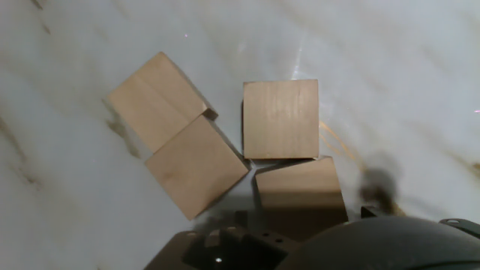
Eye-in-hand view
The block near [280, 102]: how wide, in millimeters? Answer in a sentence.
Edge to edge, the block near [280, 102] spans 47 mm.
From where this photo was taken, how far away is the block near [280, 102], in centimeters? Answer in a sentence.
The block near [280, 102] has a depth from the camera of 21.6 cm.
